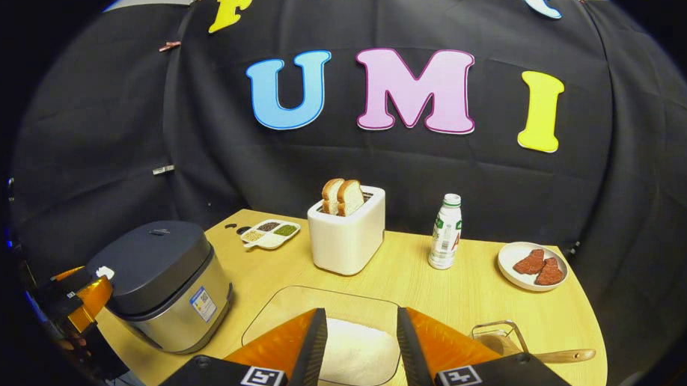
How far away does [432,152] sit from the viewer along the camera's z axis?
0.726 meters

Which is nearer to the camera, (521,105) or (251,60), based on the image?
(521,105)

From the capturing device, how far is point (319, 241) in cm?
52.4

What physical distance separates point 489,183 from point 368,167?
41.7cm

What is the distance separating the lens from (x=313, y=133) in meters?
0.814

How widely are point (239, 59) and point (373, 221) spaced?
885mm

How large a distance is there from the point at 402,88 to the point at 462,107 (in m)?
0.204

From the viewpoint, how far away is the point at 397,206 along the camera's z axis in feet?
2.689

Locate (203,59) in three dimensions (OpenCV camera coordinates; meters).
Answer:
(-0.597, -0.639, 0.725)

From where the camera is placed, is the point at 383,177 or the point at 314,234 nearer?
the point at 314,234

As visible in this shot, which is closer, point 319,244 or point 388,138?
point 319,244

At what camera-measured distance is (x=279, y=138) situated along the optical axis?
0.853m

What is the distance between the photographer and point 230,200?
94.7 centimetres

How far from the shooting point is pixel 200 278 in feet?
0.922

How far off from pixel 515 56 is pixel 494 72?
0.125m

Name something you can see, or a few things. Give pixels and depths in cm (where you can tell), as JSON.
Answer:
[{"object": "white toaster", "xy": [346, 233], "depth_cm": 48.8}, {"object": "small divided dish", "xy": [269, 233], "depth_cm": 70.0}, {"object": "wooden spoon", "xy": [563, 356]}, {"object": "bottle", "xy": [445, 223], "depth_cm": 50.0}, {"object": "wooden table", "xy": [451, 289], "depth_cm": 45.6}, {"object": "plate", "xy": [532, 265], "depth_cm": 45.1}]

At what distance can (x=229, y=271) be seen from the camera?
531 millimetres

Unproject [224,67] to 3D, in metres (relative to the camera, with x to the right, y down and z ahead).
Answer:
(-0.506, -0.597, 0.785)
